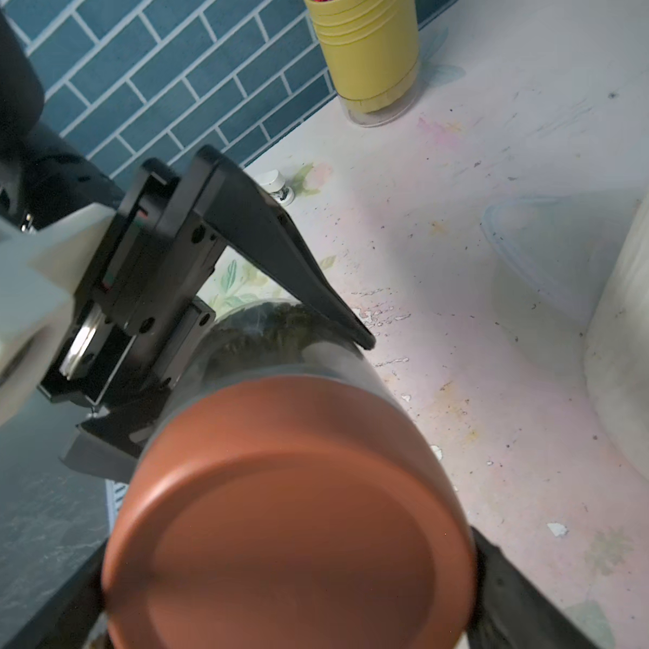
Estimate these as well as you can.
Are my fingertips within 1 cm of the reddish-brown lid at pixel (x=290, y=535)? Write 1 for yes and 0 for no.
0

